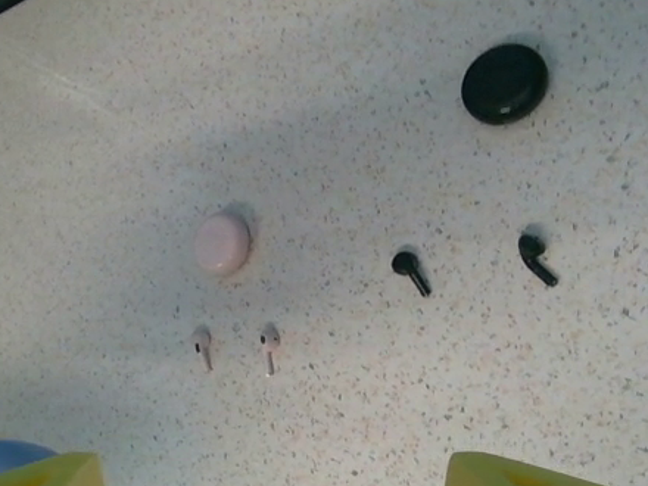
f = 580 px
**Question:** Toward the black round case at x=505, y=83, does the pale pink round case at x=223, y=243 need to move up or down in the image?
a. up
b. down
**Answer:** a. up

**Question:** In this image, should the gripper shift left or right to widen the gap between itself and the black round case at x=505, y=83?
a. right
b. left
**Answer:** b. left

**Question:** Across the image, toward the black round case at x=505, y=83, which way does the pale pink round case at x=223, y=243 need to go? Left or right?
a. right
b. left
**Answer:** a. right

**Question:** Would advancing the gripper 10 centimeters along its pointing direction carry the fingertips beyond the point level with the black round case at x=505, y=83?
a. No
b. Yes
**Answer:** a. No

**Question:** Does pushing the gripper 20 centimeters ahead make its fingertips overshoot the pale pink round case at x=223, y=243?
a. No
b. Yes
**Answer:** a. No

